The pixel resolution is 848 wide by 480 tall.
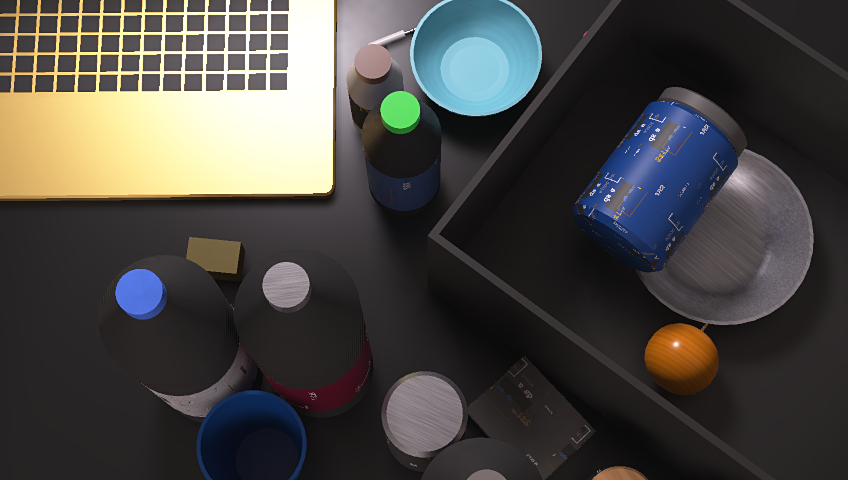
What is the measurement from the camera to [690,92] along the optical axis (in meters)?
1.123

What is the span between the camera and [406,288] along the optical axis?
3.962 ft

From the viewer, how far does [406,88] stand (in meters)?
1.255

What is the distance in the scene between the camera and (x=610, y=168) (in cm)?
112.1

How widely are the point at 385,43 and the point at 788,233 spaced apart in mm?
393

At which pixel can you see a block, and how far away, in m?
(218, 257), 1.184 m

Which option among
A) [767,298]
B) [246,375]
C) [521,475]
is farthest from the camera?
[767,298]

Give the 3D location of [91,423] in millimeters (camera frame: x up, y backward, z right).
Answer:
(-155, -1179, -281)

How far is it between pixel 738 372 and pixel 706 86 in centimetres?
25.7

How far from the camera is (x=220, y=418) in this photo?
1.090 m

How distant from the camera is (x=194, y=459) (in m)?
1.171

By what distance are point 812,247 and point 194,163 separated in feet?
1.763

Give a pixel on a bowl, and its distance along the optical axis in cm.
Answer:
(476,56), 125.8 cm

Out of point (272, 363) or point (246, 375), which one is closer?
point (272, 363)

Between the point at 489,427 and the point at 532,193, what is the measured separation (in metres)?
0.215

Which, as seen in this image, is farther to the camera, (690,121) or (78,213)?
(78,213)

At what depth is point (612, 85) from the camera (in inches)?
49.29

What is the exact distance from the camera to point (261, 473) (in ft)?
3.817

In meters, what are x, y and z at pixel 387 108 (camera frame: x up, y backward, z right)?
(0.100, -1.056, -0.028)
